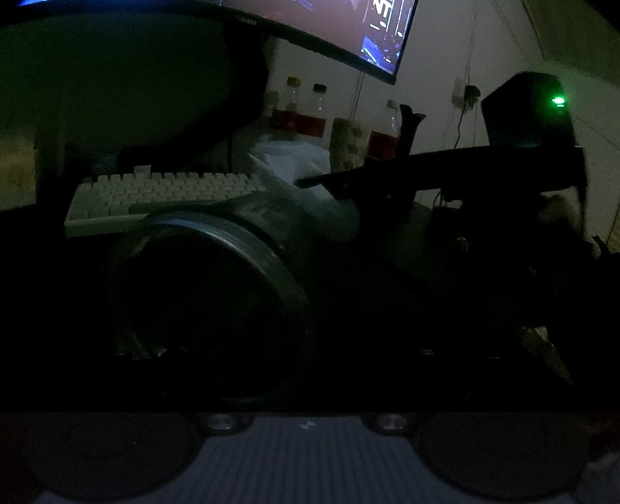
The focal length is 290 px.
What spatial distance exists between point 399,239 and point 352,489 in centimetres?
40.6

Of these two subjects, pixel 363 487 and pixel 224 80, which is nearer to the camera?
pixel 363 487

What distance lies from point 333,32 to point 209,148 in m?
0.327

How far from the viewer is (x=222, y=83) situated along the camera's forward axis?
0.471 metres

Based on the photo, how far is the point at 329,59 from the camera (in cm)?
56.2

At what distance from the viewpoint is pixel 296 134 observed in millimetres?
609

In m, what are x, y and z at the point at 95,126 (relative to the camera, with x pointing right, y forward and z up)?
(-0.377, 0.371, 0.260)

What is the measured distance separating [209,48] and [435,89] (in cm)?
78.3

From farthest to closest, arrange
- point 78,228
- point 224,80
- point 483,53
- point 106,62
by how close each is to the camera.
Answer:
point 483,53
point 224,80
point 106,62
point 78,228

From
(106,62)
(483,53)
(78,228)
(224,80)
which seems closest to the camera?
(78,228)

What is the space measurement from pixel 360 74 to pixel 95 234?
71.6 centimetres

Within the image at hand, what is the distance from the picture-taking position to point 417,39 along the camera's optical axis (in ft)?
2.175

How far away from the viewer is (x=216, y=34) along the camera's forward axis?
40.2 centimetres

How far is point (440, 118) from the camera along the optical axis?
0.883 metres

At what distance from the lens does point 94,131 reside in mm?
374

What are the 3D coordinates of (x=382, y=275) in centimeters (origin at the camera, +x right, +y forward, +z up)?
(7.7, 28.9, -0.3)

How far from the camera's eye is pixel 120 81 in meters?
0.356

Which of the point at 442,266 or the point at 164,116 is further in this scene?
the point at 164,116

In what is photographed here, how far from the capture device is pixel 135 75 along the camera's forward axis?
0.367m

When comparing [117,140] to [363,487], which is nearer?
[363,487]

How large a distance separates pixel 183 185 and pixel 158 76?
0.923ft

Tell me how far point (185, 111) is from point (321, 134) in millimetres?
291

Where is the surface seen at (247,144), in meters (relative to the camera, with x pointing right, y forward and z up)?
(-0.126, 0.578, 0.275)
